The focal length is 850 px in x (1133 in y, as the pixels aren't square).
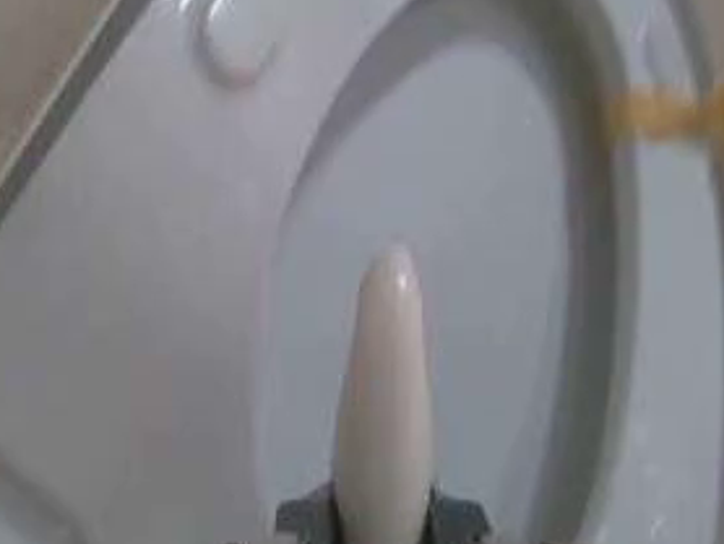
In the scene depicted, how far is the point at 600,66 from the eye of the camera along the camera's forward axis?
1.676ft

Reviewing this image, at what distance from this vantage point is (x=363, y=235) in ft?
1.49

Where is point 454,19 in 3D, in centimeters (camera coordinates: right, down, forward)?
(5.1, -10.9, 48.9)

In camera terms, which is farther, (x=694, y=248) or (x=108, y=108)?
(x=694, y=248)

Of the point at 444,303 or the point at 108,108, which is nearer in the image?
the point at 108,108

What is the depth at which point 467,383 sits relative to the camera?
0.48 metres

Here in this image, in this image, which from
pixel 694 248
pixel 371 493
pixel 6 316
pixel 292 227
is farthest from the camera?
pixel 694 248

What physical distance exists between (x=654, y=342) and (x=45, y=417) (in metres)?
0.32

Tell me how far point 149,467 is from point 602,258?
282 millimetres

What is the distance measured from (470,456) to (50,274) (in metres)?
0.24

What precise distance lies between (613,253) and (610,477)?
0.11m

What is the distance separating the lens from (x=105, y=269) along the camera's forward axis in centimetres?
33.2

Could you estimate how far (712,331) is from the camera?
499 mm

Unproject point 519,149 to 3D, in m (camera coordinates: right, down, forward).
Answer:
(0.092, -0.055, 0.511)

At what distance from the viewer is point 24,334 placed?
0.33 m

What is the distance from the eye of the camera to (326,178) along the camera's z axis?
0.45 m

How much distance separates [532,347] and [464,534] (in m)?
0.34

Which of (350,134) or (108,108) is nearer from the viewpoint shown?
(108,108)

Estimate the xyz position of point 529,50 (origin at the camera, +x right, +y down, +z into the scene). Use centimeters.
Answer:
(9.9, -10.1, 51.4)

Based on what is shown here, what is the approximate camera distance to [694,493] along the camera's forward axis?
0.46 m

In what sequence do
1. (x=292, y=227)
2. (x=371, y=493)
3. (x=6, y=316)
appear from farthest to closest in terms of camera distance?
(x=292, y=227), (x=6, y=316), (x=371, y=493)

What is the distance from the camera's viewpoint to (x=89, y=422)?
0.34 metres

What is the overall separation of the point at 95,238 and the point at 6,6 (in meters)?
0.35
